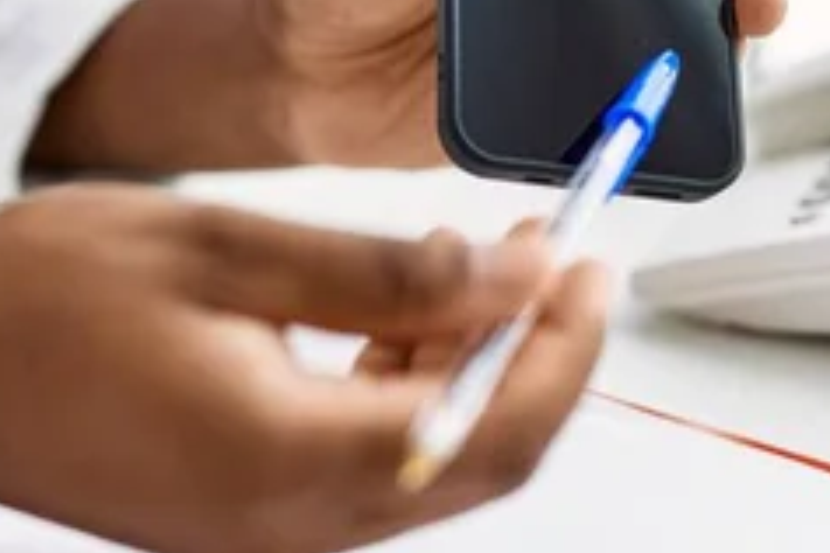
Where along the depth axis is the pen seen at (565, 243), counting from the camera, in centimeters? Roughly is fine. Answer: Estimated at 86 cm.
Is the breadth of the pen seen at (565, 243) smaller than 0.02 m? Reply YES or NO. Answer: YES
